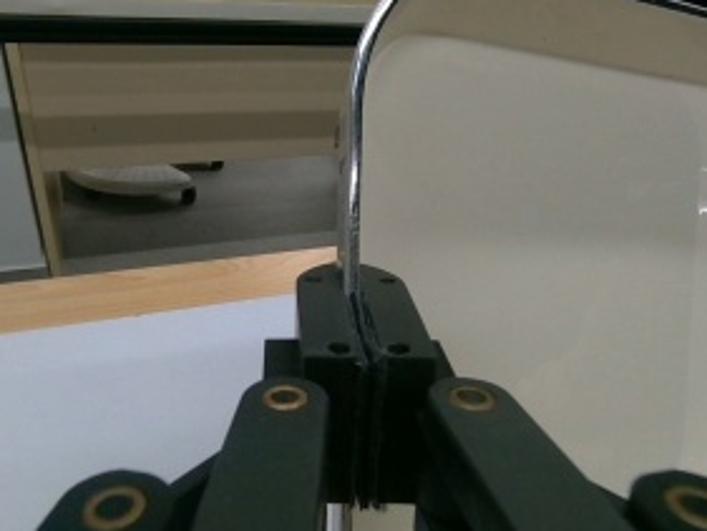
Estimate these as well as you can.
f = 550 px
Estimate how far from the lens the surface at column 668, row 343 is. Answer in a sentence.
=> From the lens, the surface at column 668, row 343 is about 20.4cm away.
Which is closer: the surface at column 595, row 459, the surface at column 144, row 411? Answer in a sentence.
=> Comparing the surface at column 595, row 459 and the surface at column 144, row 411, the smaller distance from the camera belongs to the surface at column 595, row 459.
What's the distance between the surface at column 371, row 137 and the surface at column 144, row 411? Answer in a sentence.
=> distance from the surface at column 371, row 137 to the surface at column 144, row 411 is roughly 21.9cm
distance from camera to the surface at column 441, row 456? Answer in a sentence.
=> The range from the camera to the surface at column 441, row 456 is 6.9cm.
